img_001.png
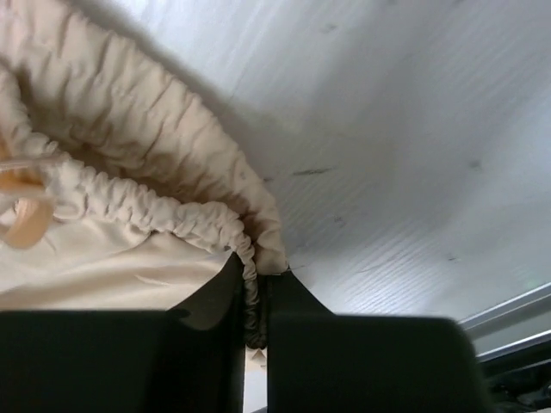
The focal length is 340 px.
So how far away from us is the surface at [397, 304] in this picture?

17.2 cm

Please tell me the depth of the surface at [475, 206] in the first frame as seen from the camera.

12.2 cm

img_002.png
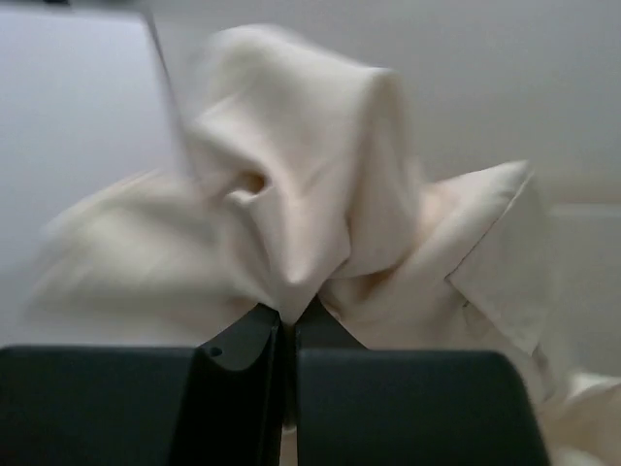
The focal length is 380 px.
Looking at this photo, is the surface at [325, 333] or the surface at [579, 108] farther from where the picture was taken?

the surface at [579, 108]

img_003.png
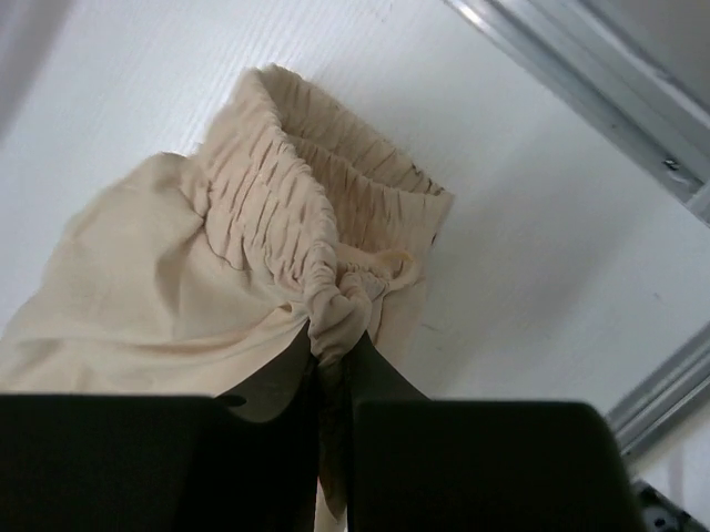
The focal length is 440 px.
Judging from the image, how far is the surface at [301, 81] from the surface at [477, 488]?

19.9 cm

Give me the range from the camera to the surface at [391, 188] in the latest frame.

20.5 cm

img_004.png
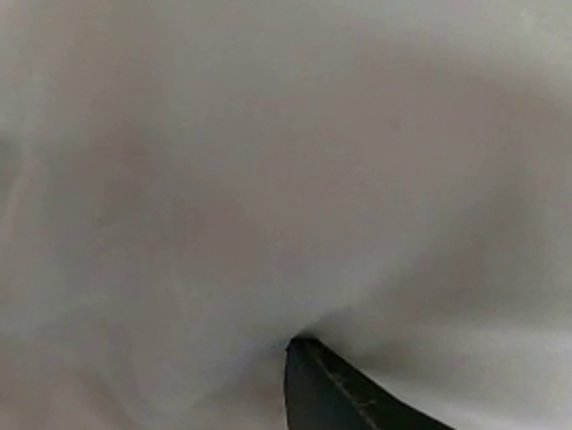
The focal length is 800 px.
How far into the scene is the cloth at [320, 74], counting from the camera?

11.8 cm

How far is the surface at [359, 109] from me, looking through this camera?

11.9 cm

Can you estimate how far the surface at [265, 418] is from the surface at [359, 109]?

6.6 cm

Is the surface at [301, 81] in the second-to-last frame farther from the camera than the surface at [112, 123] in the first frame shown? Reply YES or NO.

YES

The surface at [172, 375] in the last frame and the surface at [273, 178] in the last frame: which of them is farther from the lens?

the surface at [172, 375] in the last frame

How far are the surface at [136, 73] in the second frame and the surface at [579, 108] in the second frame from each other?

64.8 cm

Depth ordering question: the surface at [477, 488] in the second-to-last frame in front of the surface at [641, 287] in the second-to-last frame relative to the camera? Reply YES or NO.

YES

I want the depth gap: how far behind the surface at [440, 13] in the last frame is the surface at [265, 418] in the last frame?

4.2 cm

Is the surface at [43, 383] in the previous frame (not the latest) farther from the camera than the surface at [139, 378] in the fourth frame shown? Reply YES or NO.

YES

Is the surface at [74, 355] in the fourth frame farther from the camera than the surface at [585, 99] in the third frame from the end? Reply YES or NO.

NO

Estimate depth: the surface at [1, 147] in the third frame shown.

22.7 cm

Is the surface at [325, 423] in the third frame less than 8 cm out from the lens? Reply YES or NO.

NO

